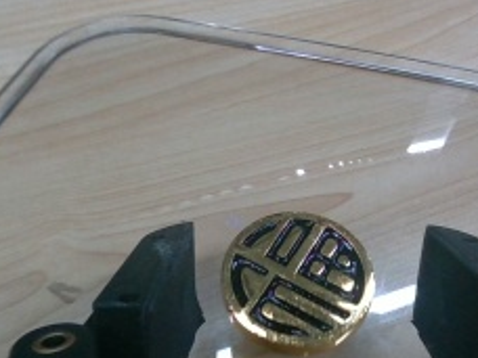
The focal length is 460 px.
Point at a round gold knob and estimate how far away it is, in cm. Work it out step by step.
Location: (298, 273)
Opposite edges: (225, 258), (368, 305)
Span in pixels = √((368 − 225)² + (305 − 258)²) = 151 px
Real span ≈ 3.2 cm
Distance from the camera = focal length × real span / span in pixels = 460 × 3.2 / 151 = 9.7 cm
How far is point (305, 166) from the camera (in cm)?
15.9
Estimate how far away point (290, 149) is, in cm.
16.3
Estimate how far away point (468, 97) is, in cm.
18.1
